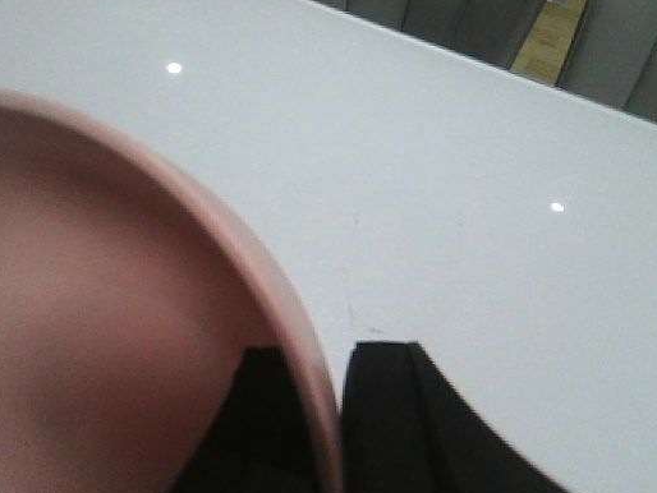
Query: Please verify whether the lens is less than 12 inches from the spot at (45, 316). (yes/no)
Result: Yes
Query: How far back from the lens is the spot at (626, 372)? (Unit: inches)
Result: Roughly 17.6 inches.
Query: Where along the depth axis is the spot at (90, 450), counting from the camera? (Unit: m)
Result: Approximately 0.165 metres.
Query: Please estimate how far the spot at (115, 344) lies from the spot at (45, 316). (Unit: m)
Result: roughly 0.020 metres
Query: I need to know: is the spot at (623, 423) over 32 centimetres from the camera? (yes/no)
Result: Yes
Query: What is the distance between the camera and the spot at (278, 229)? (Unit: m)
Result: Roughly 0.491 metres from the viewpoint.
